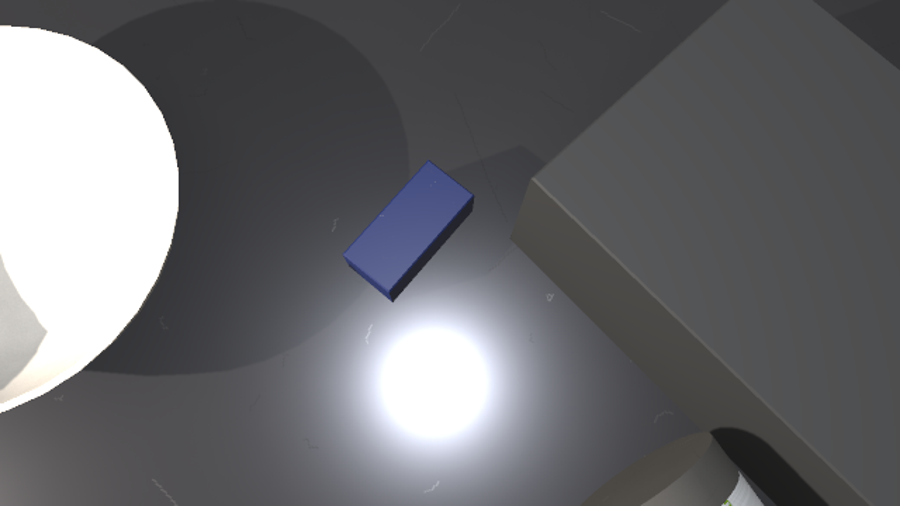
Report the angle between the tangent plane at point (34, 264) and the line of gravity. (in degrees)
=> 90 deg.
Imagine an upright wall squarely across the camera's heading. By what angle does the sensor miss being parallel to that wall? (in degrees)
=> 75 deg.
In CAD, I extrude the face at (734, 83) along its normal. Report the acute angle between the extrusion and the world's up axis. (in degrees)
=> 0 deg.
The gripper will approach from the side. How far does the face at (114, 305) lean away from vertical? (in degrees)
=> 49 deg.
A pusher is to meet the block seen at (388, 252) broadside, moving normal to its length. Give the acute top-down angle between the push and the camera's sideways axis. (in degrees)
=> 37 deg.
